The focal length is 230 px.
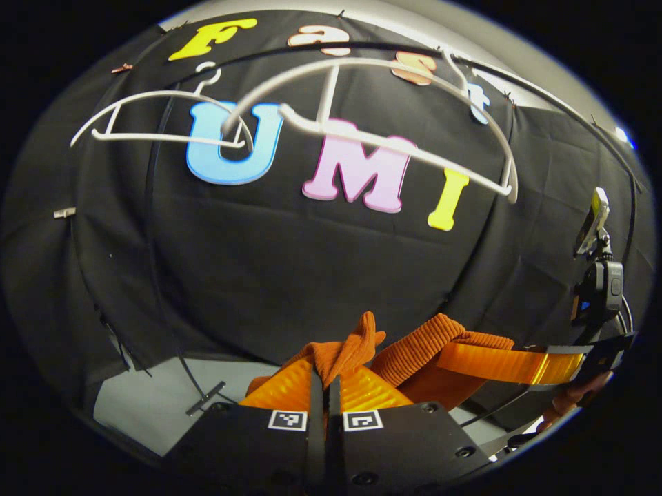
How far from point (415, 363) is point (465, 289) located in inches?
44.05

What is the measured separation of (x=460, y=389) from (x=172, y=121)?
0.934 m

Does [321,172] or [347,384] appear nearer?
[347,384]

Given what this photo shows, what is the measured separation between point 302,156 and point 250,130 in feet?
0.615

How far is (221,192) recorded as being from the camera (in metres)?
0.575

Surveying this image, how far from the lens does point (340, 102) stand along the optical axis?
59.2cm

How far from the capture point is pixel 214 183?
0.557 metres

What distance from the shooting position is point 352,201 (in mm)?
684

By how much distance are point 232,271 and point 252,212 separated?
0.801ft

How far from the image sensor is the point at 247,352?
2.967 feet

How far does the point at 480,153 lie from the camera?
2.589 ft

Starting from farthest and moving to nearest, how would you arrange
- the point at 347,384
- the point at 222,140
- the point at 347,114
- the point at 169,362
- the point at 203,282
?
1. the point at 169,362
2. the point at 203,282
3. the point at 347,114
4. the point at 222,140
5. the point at 347,384

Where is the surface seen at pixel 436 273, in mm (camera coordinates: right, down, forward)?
(494, 131, 937)

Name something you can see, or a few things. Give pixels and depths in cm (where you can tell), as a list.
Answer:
- orange ribbed knit garment [429,351]: 14.7 cm
- pale floor [161,399]

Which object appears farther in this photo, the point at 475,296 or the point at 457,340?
the point at 475,296

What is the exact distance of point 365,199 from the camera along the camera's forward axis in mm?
694

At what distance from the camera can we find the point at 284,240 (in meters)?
0.682

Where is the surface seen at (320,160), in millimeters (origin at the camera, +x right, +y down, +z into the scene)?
(-31, -301, 621)
